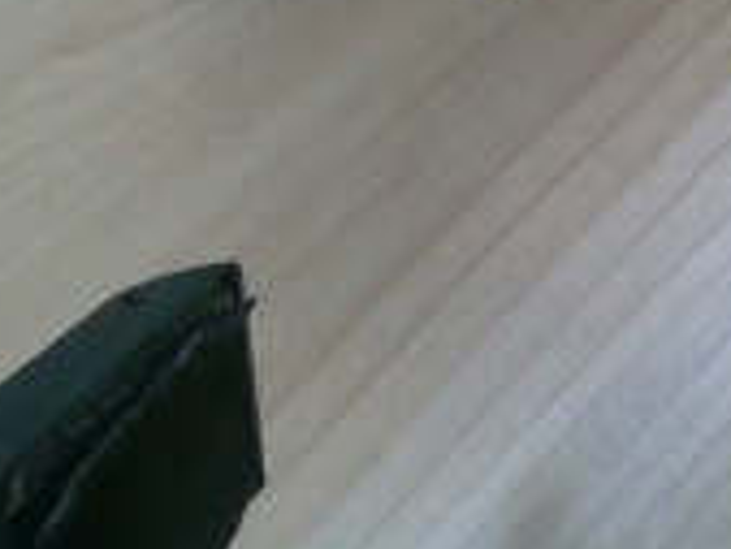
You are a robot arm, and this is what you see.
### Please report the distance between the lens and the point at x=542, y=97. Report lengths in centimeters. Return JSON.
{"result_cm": 18.2}

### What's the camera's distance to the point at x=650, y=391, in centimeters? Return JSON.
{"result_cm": 15.5}

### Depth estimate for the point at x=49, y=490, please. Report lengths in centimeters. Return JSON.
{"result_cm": 6.8}

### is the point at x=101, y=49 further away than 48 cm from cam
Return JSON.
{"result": false}

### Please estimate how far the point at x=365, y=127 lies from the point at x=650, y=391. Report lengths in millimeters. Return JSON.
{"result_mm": 80}

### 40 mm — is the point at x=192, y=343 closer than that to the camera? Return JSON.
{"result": false}

